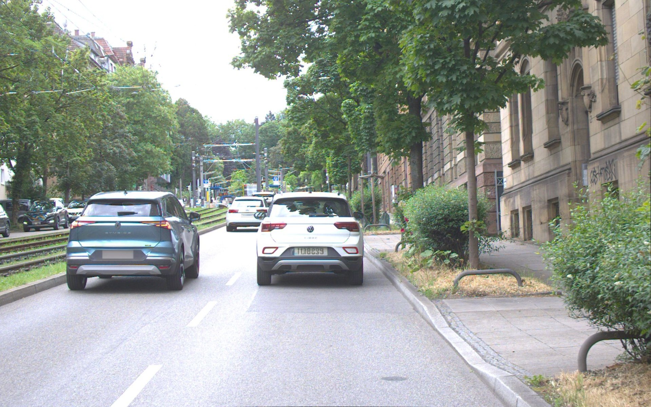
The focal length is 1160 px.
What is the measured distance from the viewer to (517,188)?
1196 inches

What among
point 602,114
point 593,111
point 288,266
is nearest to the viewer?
point 288,266

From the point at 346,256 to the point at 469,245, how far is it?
80.3 inches

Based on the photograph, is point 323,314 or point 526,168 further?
point 526,168

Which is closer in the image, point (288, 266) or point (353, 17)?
point (288, 266)

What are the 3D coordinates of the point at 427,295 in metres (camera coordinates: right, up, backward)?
(1.41, -1.30, -15.71)

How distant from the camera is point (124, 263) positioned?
16.9 meters

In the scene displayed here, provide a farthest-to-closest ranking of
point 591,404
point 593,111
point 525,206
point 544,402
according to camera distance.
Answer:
point 525,206 → point 593,111 → point 544,402 → point 591,404

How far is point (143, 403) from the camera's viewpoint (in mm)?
8581

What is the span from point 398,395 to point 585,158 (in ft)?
48.2

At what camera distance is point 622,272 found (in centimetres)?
595

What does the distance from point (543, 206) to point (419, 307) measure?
11404 millimetres

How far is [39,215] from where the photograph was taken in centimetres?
6310

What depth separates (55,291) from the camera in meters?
18.1

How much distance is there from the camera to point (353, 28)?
21919mm

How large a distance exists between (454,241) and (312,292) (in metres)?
2.50

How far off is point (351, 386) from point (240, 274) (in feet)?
42.8

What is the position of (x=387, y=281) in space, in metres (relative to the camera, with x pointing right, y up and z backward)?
(1.12, -1.43, -20.44)

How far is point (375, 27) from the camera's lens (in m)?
21.0

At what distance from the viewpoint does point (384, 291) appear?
18.5m

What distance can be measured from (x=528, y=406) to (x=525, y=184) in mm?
21954

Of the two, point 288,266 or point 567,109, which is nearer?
point 288,266

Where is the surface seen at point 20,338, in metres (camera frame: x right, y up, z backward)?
(-3.24, -1.48, -12.43)
